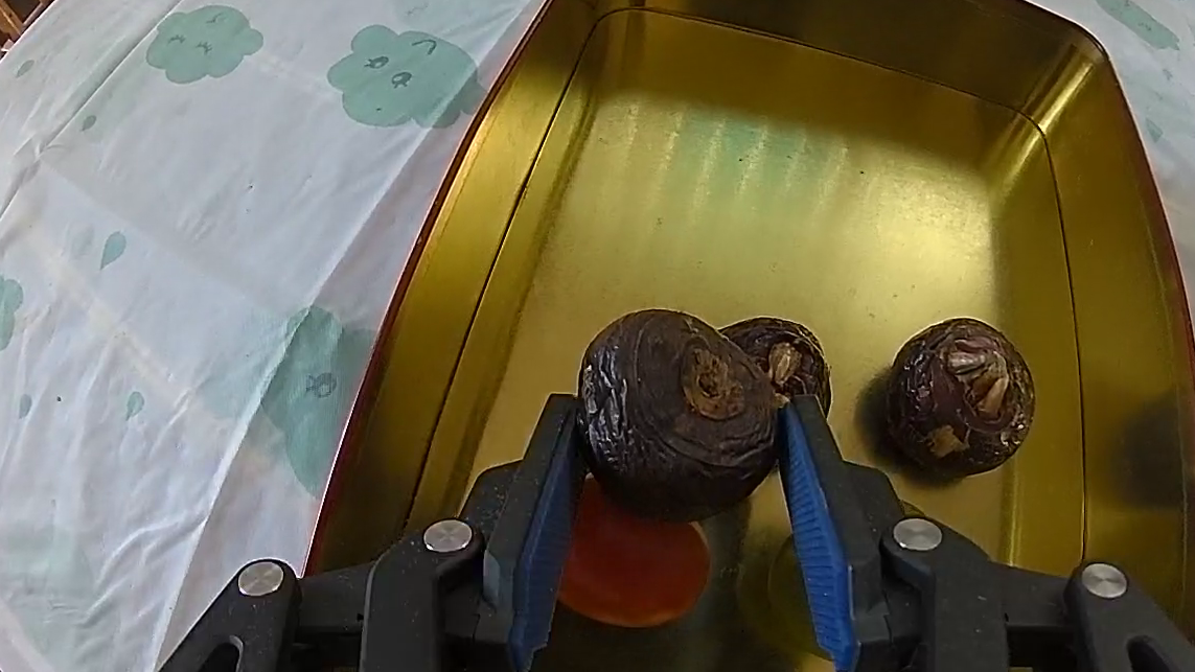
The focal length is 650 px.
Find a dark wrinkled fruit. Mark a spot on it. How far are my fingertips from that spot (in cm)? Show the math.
Where the fingertips would meet: at (685, 417), depth ~ 13.1 cm
Dark wrinkled fruit: at (681, 414), depth ~ 10.5 cm
Ahead = object depth - fingertip depth = 10.5 - 13.1 = -2.6 cm
Right of the fingertips ~ -0.1 cm
Down from the fingertips ~ -0.7 cm
Distance = sqrt(ahead**2 + right**2 + down**2) = sqrt((-2.6)**2 + (-0.1)**2 + (-0.7)**2) = 2.7 cm
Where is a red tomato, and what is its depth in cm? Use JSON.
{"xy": [635, 574], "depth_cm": 11.5}
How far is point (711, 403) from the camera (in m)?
0.11
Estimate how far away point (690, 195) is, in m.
0.19
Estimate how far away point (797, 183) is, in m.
0.20
